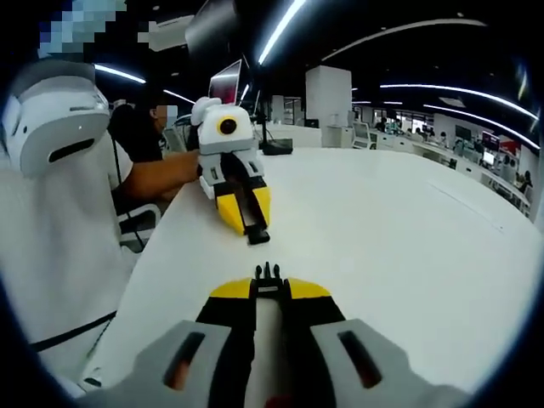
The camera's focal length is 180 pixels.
Judge whether the monitor at (224, 83) lies more than 100 cm away from the camera.
a) No b) Yes
Answer: a
Judge whether the white pillar at (328, 95) lies more than 200 cm away from the camera.
a) Yes b) No
Answer: a
Judge whether the buckle at (269, 274) lies more than 20 cm away from the camera.
a) Yes b) No
Answer: b
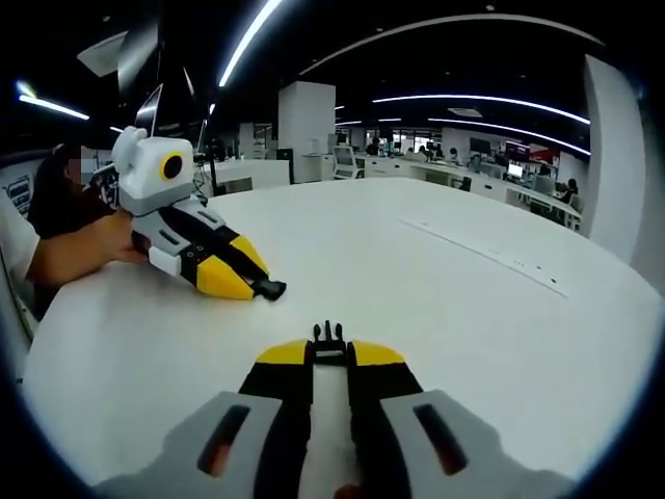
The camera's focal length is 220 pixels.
Judge whether the buckle at (329, 337) lies more than 30 cm away from the camera.
a) Yes b) No
Answer: b
Judge whether point (325, 360) lies more than 7 cm away from the camera.
a) Yes b) No
Answer: a
Judge whether point (266, 137) lies more than 300 cm away from the camera.
a) Yes b) No
Answer: a
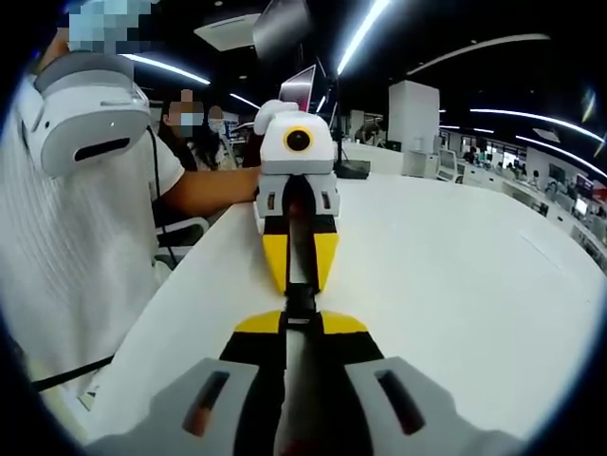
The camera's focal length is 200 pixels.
Judge whether the buckle at (301, 299) lies more than 30 cm away from the camera.
a) Yes b) No
Answer: b
Judge whether point (204, 81) lies more than 600 cm away from the camera.
a) Yes b) No
Answer: b
Judge whether point (374, 188) lies more than 96 cm away from the camera.
a) No b) Yes
Answer: a
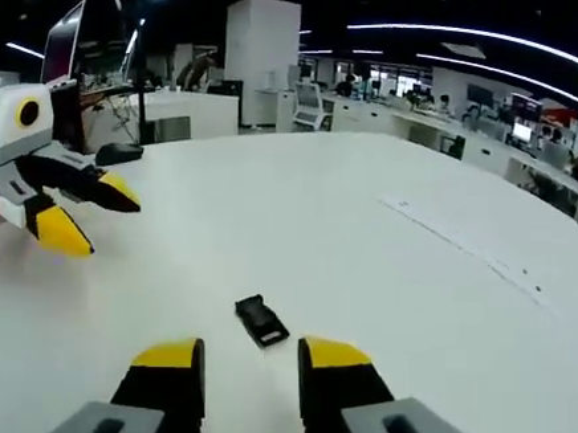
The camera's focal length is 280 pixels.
Judge whether point (370, 174) lies more than 96 cm away from the camera.
a) Yes b) No
Answer: b
Judge whether the white table at (467, 342) lies more than 40 cm away from the camera.
a) Yes b) No
Answer: b
Judge whether the buckle at (260, 319) lies more than 12 cm away from the camera.
a) No b) Yes
Answer: b
